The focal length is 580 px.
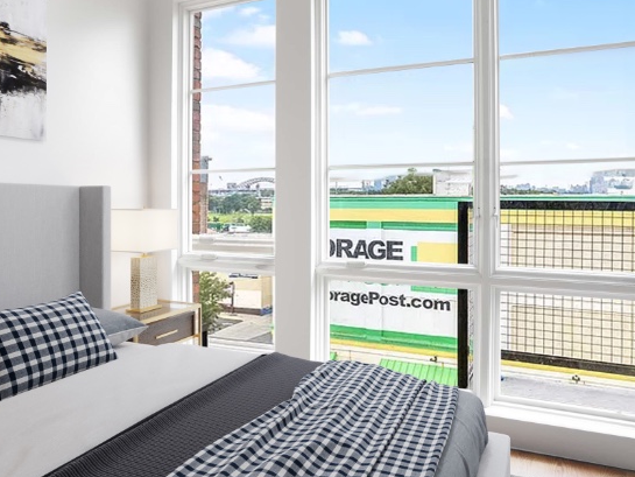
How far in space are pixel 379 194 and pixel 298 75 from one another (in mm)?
814

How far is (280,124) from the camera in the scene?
332cm

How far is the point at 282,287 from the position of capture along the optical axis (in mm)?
3385

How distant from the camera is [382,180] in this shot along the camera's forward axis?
3.25 metres

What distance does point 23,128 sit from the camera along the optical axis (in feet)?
8.61

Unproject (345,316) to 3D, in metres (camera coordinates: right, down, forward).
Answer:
(0.15, 0.44, 3.40)

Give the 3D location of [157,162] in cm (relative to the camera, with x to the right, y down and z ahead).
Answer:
(-104, -49, 364)

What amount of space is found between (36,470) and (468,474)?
110 centimetres

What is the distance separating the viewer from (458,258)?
3.15 m

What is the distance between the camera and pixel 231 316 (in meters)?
3.68

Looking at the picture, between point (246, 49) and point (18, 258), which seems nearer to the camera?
point (18, 258)

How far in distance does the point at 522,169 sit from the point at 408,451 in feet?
6.15

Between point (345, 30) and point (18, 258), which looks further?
point (345, 30)

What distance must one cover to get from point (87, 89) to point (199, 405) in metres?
2.09

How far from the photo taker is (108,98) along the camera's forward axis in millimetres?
3259

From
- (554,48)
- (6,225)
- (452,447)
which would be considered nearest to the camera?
(452,447)

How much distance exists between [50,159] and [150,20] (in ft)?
4.29

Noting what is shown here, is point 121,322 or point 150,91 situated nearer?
point 121,322

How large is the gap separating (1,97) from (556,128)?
2.65 m

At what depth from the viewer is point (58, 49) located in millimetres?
2864

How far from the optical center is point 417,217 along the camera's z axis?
3.21 m

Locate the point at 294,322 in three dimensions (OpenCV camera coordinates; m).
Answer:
(-0.15, 0.48, 3.39)

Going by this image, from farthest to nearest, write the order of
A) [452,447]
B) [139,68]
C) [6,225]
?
[139,68]
[6,225]
[452,447]
